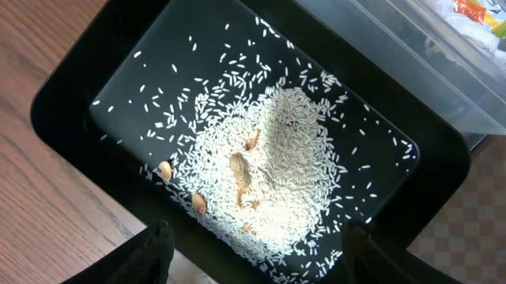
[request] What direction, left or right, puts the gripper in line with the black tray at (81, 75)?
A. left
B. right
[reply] A
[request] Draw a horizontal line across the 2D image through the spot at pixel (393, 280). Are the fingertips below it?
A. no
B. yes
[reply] A
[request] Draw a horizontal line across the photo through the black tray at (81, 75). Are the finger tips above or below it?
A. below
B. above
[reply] A
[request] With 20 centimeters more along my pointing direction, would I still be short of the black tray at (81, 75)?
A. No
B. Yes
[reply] A
